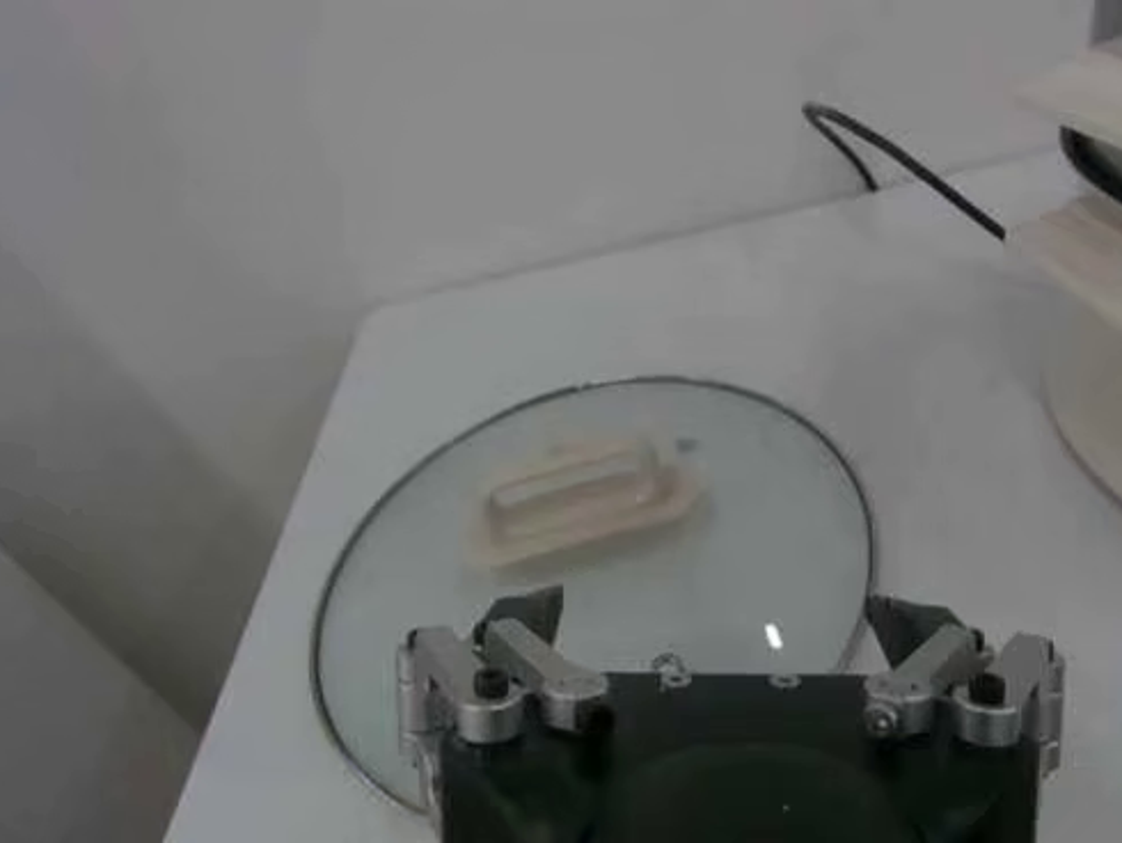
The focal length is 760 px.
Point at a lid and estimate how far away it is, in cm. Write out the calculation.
Location: (651, 493)
Edges: (315, 653), (855, 479)
Size in the image = sqrt((855 - 315)^2 + (653 - 479)^2) = 567 px
Real size: about 28.2 cm
Depth = focal length * real size / size in the image = 760 * 28.2 / 567 = 37.8 cm
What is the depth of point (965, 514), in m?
0.368
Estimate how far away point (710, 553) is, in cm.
36.6
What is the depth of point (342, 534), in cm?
43.2
